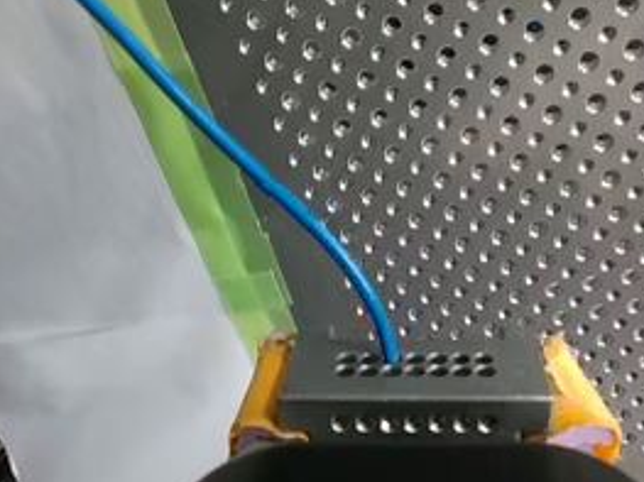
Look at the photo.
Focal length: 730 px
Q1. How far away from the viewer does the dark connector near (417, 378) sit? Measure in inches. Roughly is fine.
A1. 4 inches

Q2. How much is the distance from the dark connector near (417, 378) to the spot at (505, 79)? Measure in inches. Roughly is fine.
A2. 10 inches

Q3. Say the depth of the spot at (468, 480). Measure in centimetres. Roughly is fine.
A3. 8 centimetres

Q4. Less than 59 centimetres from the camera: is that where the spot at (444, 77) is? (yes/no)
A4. Yes

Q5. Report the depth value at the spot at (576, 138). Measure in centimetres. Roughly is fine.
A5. 34 centimetres

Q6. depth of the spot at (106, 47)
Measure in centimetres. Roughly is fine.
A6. 38 centimetres

